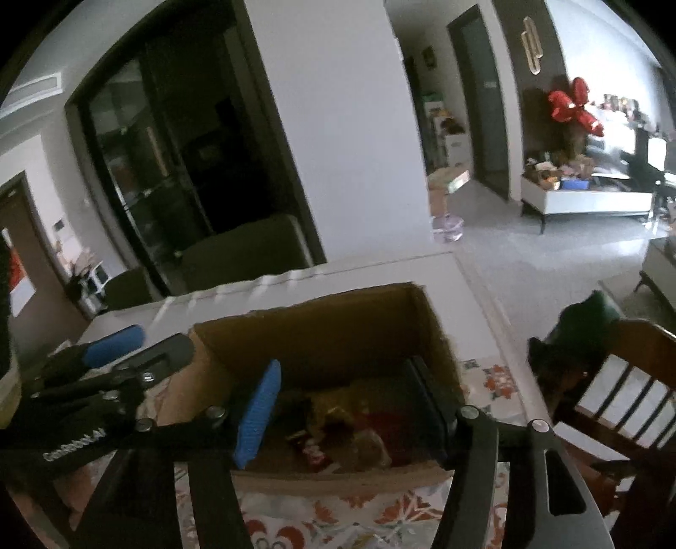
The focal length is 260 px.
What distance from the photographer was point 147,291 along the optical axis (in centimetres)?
70.0

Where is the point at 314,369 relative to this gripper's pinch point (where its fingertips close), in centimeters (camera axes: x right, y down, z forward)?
(-3.2, 5.2, 15.4)

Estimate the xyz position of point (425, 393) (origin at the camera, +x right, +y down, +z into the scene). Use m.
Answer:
(0.030, 0.037, 0.085)

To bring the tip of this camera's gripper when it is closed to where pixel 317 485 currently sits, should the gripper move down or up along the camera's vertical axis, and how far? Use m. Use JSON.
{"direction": "down", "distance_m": 0.072}

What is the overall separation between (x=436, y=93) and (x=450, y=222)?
2.863 metres

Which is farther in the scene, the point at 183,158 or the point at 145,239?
the point at 145,239

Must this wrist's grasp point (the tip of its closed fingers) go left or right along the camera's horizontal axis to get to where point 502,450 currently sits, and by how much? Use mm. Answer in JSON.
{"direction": "right", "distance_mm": 48}

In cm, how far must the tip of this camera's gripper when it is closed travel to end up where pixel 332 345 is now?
12.9

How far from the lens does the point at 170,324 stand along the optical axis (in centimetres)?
55.7

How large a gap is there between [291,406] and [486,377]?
0.245 m

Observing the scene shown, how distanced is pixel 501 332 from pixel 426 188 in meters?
1.063

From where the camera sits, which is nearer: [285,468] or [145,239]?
[285,468]

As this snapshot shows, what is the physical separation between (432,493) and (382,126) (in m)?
1.260

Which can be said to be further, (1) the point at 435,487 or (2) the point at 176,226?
(2) the point at 176,226

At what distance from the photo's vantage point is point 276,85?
877 mm

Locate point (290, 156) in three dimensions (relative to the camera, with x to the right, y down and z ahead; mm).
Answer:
(-242, -642, 1105)

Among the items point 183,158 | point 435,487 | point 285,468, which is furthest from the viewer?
point 183,158

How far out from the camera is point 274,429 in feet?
0.903

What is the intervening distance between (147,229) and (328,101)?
1524 millimetres

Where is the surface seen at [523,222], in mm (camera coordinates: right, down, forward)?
(1603, -604, 1840)

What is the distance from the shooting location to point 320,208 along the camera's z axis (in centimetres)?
127.6

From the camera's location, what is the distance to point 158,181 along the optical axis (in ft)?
4.147

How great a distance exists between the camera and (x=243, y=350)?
263mm

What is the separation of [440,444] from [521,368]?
28.7 cm

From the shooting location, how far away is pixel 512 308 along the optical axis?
122.9cm

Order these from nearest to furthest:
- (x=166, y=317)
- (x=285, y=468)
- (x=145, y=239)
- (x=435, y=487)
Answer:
(x=435, y=487) < (x=285, y=468) < (x=166, y=317) < (x=145, y=239)

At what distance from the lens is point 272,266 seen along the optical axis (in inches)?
24.32
